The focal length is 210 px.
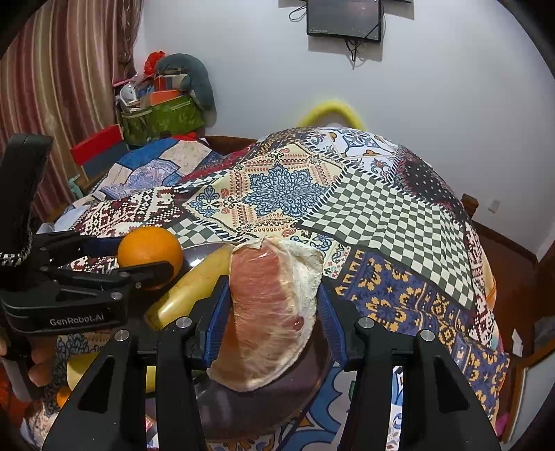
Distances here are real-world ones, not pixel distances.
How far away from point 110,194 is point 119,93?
132.5 centimetres

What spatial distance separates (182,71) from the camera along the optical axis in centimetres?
109.3

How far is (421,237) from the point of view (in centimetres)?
25.2

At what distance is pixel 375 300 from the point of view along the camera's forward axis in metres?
0.180

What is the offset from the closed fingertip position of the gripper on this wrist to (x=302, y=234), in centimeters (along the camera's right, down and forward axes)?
(3.6, -3.2, 12.6)

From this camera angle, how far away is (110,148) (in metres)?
0.767

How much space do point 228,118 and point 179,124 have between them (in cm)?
36.5

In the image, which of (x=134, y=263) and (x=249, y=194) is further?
(x=249, y=194)

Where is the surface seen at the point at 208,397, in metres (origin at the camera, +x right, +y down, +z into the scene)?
(-0.047, 0.125, 0.121)

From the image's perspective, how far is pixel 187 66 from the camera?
3.508 feet

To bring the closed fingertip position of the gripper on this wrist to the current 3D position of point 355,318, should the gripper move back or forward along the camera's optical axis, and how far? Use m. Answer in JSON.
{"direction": "back", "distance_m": 0.050}

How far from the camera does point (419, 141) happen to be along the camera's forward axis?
3.099ft

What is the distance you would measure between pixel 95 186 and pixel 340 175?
0.969 m

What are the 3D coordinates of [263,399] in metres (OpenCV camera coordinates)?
(-0.006, 0.121, 0.119)

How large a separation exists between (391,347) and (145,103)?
63.87 inches

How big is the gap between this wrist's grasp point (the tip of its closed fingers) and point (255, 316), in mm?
22

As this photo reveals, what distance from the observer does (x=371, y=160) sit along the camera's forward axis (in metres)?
0.375

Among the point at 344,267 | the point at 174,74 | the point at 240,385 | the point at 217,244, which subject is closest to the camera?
the point at 240,385

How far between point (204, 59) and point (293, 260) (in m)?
1.669

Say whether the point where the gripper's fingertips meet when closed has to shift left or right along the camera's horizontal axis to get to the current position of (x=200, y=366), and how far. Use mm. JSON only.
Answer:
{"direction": "left", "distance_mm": 25}

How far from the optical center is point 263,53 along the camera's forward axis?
0.982m

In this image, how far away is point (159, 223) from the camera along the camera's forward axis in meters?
0.263

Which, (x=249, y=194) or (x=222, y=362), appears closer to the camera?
(x=222, y=362)

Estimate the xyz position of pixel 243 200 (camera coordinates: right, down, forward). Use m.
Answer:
(-0.043, -0.047, 0.331)

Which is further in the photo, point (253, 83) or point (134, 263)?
point (253, 83)

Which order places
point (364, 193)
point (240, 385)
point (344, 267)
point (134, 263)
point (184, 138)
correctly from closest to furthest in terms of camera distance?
point (240, 385) < point (134, 263) < point (344, 267) < point (364, 193) < point (184, 138)

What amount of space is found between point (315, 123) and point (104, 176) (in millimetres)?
1179
